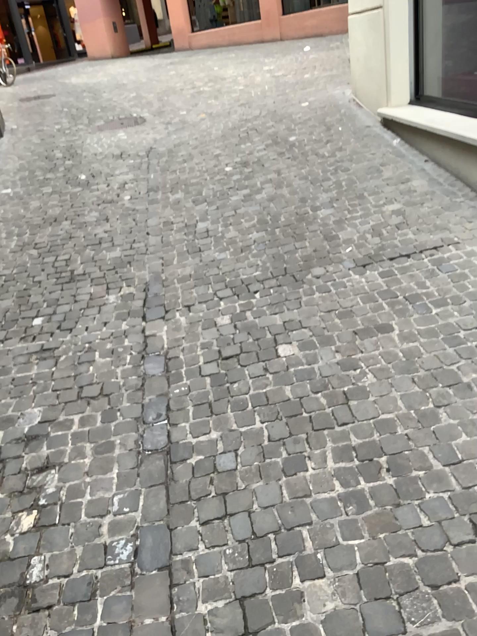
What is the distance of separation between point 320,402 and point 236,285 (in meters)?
1.20

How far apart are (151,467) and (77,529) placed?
0.36 meters

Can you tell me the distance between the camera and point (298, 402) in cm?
231

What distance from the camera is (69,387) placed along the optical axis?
2.65 m

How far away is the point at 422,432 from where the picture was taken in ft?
6.68

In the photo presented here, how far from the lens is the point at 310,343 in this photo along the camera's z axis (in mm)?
2646

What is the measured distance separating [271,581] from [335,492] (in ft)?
1.28

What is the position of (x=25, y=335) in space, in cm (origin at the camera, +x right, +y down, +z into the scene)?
(-125, 14, 315)

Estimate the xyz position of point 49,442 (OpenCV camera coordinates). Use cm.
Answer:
(-82, 58, 234)

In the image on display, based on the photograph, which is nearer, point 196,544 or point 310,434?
point 196,544

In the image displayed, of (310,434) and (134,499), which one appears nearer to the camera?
(134,499)

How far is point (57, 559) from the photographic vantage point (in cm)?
181

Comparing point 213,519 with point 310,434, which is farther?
point 310,434

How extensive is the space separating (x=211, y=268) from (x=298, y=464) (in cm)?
181

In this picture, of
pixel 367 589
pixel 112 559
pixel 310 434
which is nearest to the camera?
pixel 367 589

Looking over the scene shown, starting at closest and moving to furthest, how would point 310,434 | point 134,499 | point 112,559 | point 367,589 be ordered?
point 367,589 → point 112,559 → point 134,499 → point 310,434

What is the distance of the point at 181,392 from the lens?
2.50m

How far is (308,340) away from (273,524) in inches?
41.5

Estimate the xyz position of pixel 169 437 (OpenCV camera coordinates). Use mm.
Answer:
(-291, 537, 2271)

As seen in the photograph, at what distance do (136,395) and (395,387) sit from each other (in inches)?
46.6

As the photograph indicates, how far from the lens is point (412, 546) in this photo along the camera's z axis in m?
1.66

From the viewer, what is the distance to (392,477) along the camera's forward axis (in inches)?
74.6

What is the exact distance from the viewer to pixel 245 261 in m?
3.55
